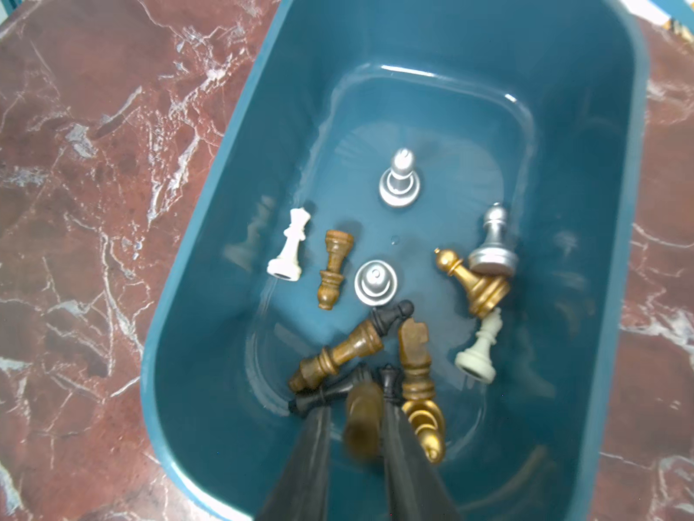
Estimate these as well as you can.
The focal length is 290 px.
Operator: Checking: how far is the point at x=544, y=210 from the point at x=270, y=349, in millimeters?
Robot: 170 mm
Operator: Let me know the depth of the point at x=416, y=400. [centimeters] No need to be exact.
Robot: 15 cm
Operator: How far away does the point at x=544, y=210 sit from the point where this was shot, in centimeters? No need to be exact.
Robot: 16 cm
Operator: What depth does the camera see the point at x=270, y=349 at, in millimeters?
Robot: 173 mm
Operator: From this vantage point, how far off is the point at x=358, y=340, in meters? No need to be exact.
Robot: 0.16 m
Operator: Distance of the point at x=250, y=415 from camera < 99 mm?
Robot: nope
